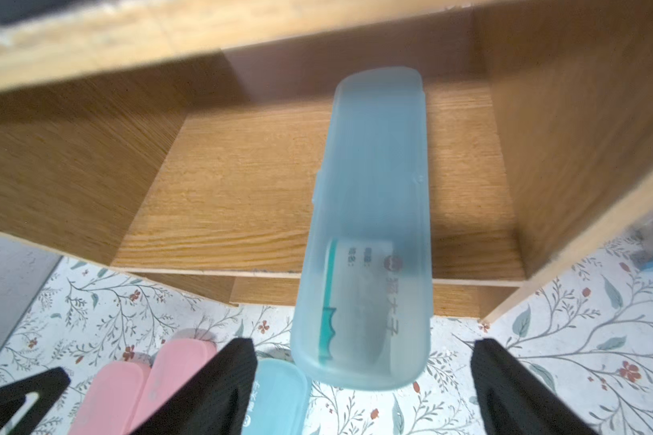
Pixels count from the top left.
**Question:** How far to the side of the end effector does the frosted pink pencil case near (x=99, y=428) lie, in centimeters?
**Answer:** 31.0 to the left

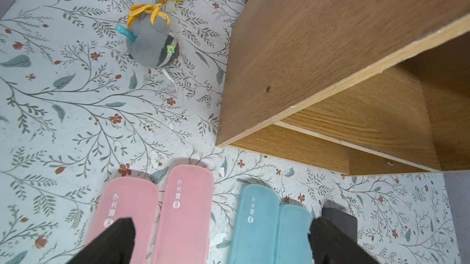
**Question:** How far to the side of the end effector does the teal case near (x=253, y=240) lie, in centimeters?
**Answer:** 4.3 to the right

